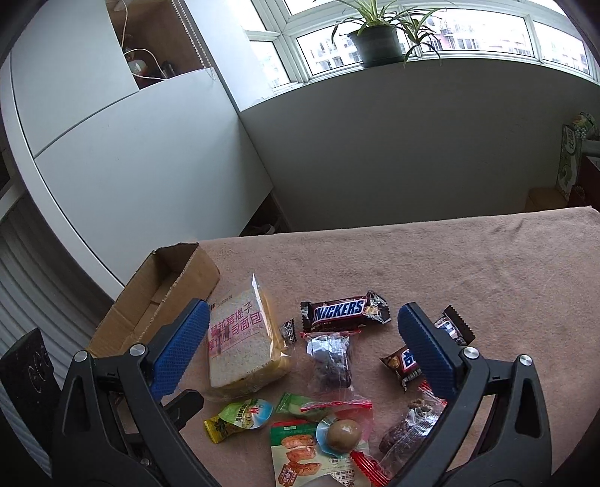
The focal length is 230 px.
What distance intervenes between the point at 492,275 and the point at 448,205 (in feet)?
1.956

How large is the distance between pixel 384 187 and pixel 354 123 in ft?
0.766

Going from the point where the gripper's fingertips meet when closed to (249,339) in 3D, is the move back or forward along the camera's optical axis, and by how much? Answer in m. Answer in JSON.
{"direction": "forward", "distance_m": 0.064}

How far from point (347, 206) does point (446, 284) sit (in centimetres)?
64.2

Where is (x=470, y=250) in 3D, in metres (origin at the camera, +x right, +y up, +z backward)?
(0.189, -0.015, -0.209)

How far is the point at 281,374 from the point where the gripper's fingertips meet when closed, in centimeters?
9.8

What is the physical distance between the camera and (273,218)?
937 mm

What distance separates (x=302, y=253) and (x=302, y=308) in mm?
102

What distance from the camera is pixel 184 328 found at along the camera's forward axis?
0.082 metres

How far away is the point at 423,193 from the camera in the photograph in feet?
2.214

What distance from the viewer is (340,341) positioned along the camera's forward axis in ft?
0.576

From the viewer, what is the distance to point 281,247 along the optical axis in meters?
0.345

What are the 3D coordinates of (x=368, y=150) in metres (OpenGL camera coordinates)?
(0.205, 0.262, -0.648)

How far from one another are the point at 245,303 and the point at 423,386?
0.183m

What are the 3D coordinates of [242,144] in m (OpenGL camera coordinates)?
(-0.199, 0.310, -0.719)

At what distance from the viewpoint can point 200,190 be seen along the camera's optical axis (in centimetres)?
57.2

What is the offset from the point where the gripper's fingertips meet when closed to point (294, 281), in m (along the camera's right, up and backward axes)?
(-0.010, -0.019, -0.154)

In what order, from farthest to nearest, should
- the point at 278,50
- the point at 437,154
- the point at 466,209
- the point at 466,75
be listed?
the point at 278,50
the point at 466,209
the point at 437,154
the point at 466,75

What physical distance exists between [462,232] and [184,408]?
1.046 ft

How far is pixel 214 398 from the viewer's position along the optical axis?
187 mm

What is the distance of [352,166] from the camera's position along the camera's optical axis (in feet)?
2.316

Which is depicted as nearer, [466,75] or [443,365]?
[443,365]

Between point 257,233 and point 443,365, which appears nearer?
point 443,365

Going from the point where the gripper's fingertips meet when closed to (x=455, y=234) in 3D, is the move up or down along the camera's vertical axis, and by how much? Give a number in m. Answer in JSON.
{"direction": "up", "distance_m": 0.039}

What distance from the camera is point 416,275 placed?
22.0 cm

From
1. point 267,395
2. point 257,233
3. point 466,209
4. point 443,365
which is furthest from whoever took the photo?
point 257,233

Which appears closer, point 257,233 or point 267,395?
point 267,395
